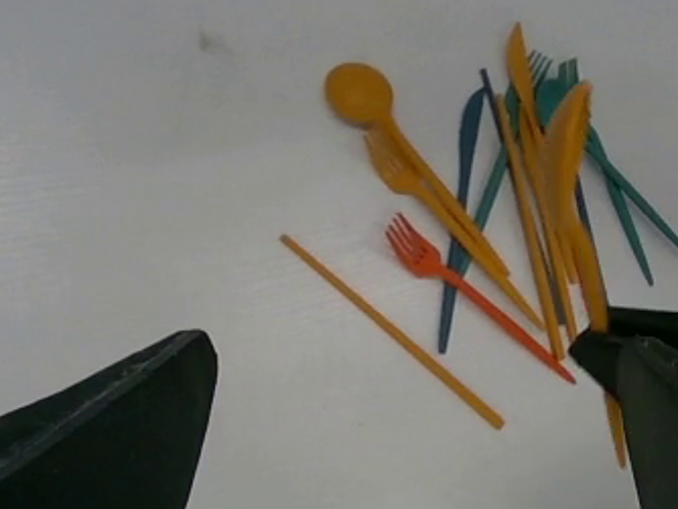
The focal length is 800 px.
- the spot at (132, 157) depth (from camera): 46 centimeters
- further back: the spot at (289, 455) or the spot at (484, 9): The spot at (484, 9)
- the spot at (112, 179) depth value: 46 centimeters
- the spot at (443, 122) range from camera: 53 centimeters
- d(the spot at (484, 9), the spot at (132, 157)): 26 centimeters
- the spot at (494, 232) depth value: 53 centimeters
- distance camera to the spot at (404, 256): 50 centimeters
